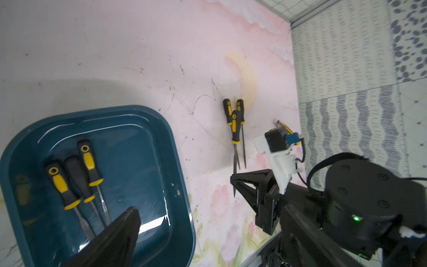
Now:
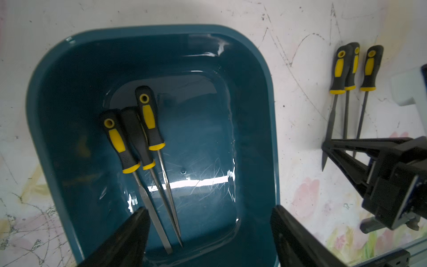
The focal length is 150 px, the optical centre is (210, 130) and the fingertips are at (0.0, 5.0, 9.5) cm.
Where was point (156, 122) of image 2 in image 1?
[95, 164]
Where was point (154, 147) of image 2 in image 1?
[93, 183]
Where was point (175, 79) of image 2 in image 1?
[109, 131]
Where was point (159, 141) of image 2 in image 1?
[98, 178]
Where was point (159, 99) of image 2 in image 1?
[97, 146]
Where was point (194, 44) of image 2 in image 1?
[121, 113]
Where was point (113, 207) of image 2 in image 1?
[54, 242]
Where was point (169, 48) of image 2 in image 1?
[104, 116]
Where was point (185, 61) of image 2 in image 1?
[117, 119]
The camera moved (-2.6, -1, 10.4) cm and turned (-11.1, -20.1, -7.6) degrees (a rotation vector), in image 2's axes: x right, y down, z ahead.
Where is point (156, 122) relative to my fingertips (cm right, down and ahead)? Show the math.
Same point in image 1: (95, 164)
Lens distortion: small
With the camera's turn undone = (95, 164) rotated by (11.1, 20.1, 7.6) degrees = (163, 122)
Parallax in x = 163 - 156 = 7 px, too small to triangulate
Depth by eye ~ 15.2 cm
Right of the camera = (x - centre x) * depth / focal length = (156 - 210) * 15.2 / 150 = -5.5 cm
Down from the camera = (y - centre y) * depth / focal length = (122 - 130) * 15.2 / 150 = -0.8 cm
Offset = (right, down, depth) - fingertips = (-5.5, -0.8, 15.2) - (0.0, 5.0, 9.5) = (-5.5, -5.8, 5.7) cm
Between the fingers? no
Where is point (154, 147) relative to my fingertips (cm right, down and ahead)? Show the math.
Same point in image 1: (93, 183)
Lens distortion: small, but non-square pixels can throw off triangulation
Depth by eye ~ 15.6 cm
Right of the camera = (x - centre x) * depth / focal length = (154 - 210) * 15.6 / 150 = -5.8 cm
Down from the camera = (y - centre y) * depth / focal length = (147 - 130) * 15.6 / 150 = 1.8 cm
Offset = (right, down, depth) - fingertips = (-5.8, 1.8, 15.6) - (0.0, 5.0, 9.5) = (-5.8, -3.2, 6.1) cm
Between the fingers? no
